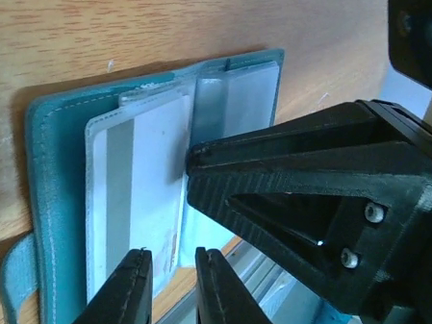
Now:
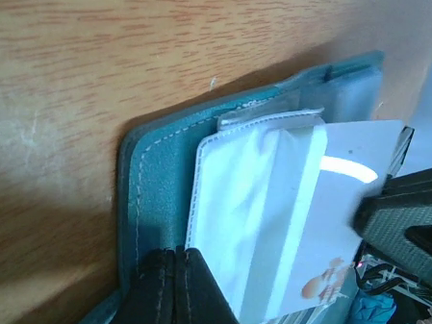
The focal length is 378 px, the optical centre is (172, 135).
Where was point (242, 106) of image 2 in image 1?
[141, 87]
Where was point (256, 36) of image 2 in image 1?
[153, 26]
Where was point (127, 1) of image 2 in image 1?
out of view
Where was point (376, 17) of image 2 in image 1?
[301, 13]
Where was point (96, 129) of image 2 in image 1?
out of view
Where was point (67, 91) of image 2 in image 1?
out of view
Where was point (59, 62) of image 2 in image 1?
out of view
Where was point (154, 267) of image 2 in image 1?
on the gripper
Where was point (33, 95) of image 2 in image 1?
out of view
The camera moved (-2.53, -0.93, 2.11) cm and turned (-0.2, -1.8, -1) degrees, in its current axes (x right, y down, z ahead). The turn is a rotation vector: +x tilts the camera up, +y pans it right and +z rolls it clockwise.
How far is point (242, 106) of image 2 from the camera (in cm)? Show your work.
Same point in image 1: (141, 87)
Lens distortion: small
Without the rotation = (141, 87) rotated by (0.2, 1.8, 1) degrees = (154, 85)
Parallax in x = 154 - 242 = -88 px
Pixels from centre = 154 - 172 = -18 px
Depth = (focal length · move right - pixels from centre · move ahead) / parallax = (378 · (-2.53) - (-18) · 2.11) / (-88) = (-956.34 - (-37.98)) / (-88) = -918.36 / (-88) = 10.4 cm
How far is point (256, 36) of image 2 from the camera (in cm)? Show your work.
Same point in image 1: (153, 26)
Lens distortion: small
Without the rotation = (153, 26) rotated by (0.2, 1.8, 1) degrees = (167, 24)
Parallax in x = 167 - 256 = -89 px
Pixels from centre = 167 - 172 = -5 px
Depth = (focal length · move right - pixels from centre · move ahead) / parallax = (378 · (-2.53) - (-5) · 2.11) / (-89) = (-956.34 - (-10.55)) / (-89) = -945.79 / (-89) = 10.6 cm
